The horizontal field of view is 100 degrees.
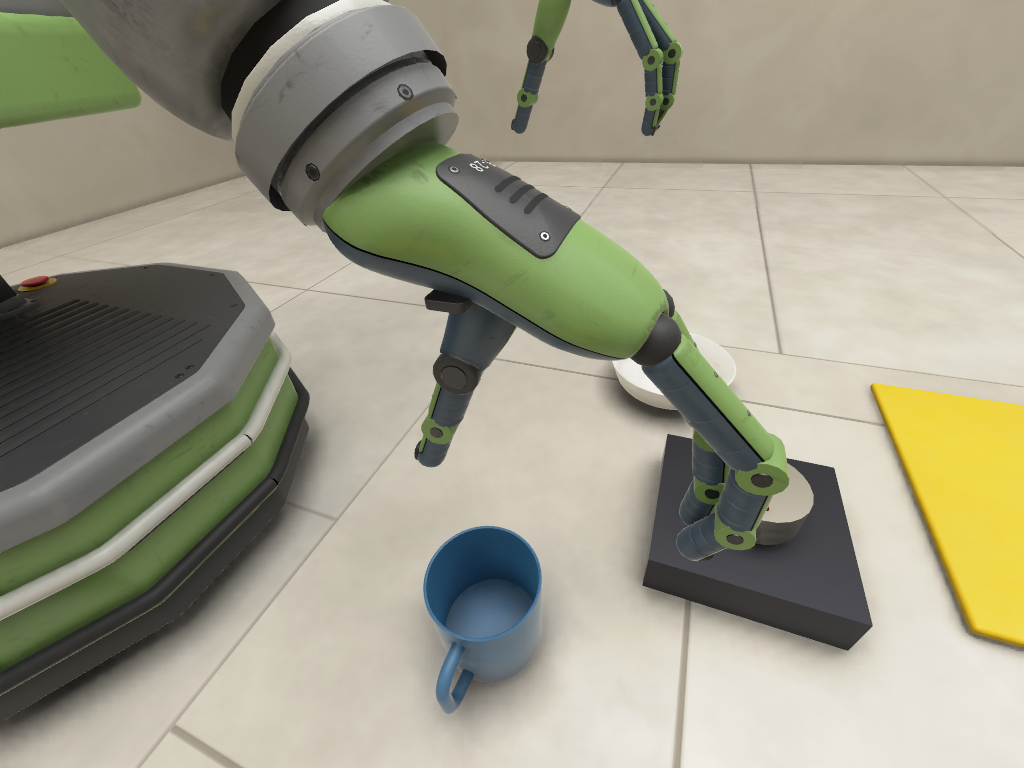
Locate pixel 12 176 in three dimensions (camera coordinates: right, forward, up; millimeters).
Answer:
(-2022, 1747, 840)

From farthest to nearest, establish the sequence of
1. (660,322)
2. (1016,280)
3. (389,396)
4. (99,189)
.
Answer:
(99,189)
(1016,280)
(389,396)
(660,322)

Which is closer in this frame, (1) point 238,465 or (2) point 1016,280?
(1) point 238,465

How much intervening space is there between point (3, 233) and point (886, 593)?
2889 mm

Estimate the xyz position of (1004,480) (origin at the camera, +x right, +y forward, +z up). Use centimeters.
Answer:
(57.6, 50.5, -11.3)

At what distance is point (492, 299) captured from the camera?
12.8 centimetres

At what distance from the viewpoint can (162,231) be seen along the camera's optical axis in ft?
5.90

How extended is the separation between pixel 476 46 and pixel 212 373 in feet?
8.03

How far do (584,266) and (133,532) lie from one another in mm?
494

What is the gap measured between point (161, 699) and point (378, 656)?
247mm

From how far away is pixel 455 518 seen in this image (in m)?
0.53

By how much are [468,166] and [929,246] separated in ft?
5.34

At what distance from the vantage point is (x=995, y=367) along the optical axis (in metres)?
0.78

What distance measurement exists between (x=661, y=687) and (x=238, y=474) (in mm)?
497

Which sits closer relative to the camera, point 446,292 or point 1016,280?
point 446,292

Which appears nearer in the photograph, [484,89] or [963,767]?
[963,767]

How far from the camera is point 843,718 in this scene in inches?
13.79

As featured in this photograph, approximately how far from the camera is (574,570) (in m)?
0.46

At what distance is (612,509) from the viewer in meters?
0.52

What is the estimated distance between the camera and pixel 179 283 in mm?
648

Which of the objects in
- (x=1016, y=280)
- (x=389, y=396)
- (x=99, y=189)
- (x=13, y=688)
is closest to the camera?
(x=13, y=688)

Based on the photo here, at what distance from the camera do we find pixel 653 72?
38.9 cm

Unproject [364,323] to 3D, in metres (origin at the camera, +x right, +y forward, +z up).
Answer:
(-0.361, 1.055, 0.148)
